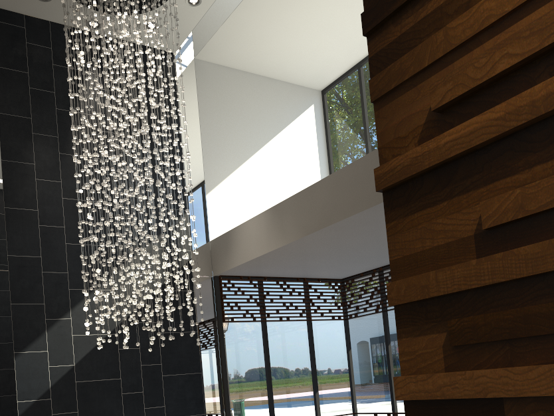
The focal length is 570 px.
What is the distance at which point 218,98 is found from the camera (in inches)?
351

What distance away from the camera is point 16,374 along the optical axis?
6153 mm

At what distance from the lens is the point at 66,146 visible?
7376 mm

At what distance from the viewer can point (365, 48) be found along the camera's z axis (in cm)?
912

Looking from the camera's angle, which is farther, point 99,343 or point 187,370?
point 187,370

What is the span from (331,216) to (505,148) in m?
4.99

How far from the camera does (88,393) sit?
6505mm

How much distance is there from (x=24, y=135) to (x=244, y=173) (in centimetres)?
302

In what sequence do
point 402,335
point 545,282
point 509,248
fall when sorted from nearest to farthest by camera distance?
point 545,282 → point 509,248 → point 402,335

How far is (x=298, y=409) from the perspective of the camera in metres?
8.08

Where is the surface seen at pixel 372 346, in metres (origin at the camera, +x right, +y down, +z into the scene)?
(1.46, 2.05, 8.47)

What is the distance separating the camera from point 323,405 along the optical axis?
27.4ft

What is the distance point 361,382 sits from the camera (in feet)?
28.1

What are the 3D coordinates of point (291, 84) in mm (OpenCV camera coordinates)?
(218, -1878, 9820)

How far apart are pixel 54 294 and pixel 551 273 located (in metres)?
6.61

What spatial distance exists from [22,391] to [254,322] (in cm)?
326

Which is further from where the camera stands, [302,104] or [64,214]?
[302,104]

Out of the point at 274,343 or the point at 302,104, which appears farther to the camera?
the point at 302,104

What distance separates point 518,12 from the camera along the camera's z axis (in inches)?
39.9

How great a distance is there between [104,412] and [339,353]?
3.83m

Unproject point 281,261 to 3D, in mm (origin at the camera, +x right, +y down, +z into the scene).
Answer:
(65, 679, 7426)

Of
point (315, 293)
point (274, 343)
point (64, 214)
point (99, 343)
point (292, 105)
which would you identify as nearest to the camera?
point (99, 343)

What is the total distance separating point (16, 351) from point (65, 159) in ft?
7.98
